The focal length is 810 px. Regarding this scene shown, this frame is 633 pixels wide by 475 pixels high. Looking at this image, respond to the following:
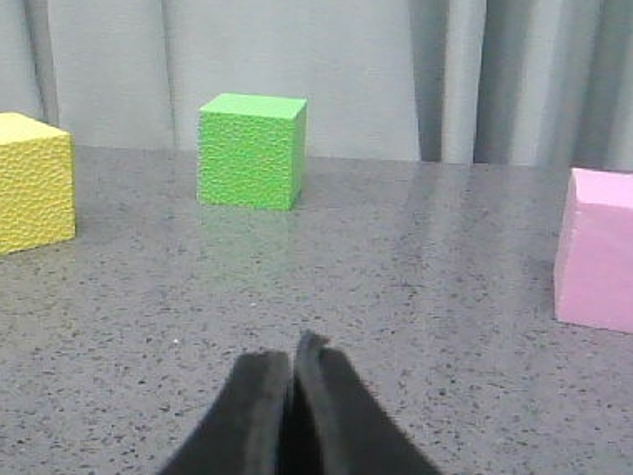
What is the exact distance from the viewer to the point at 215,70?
0.628m

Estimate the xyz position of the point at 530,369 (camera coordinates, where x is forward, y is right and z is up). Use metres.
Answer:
(0.343, 0.088, -0.054)

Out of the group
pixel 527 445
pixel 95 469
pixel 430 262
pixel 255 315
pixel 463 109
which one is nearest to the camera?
pixel 95 469

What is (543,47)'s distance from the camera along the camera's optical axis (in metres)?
0.641

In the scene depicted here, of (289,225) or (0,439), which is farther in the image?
(289,225)

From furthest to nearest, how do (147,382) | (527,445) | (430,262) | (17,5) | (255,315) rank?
(17,5)
(430,262)
(255,315)
(147,382)
(527,445)

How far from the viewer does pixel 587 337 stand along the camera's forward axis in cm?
37.4

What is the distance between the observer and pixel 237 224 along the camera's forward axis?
48.7 centimetres

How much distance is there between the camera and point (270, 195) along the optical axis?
1.686ft

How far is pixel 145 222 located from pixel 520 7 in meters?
0.352

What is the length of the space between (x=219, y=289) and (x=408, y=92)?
0.303 metres

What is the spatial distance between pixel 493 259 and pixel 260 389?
37.0cm

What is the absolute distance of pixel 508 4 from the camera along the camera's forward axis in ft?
2.109

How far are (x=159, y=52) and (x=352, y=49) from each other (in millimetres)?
147

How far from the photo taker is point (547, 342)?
0.367 metres

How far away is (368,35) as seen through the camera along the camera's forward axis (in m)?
0.618

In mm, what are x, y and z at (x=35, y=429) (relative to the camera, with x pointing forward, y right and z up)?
(282, -97, -66)

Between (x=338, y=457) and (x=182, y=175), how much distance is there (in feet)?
1.653

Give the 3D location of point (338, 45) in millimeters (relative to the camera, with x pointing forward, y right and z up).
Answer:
(620, 17, 146)

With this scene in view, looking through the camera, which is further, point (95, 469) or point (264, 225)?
point (264, 225)

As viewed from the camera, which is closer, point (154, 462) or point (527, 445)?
point (154, 462)

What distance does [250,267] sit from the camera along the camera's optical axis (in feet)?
1.396

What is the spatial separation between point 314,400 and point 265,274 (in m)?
0.318
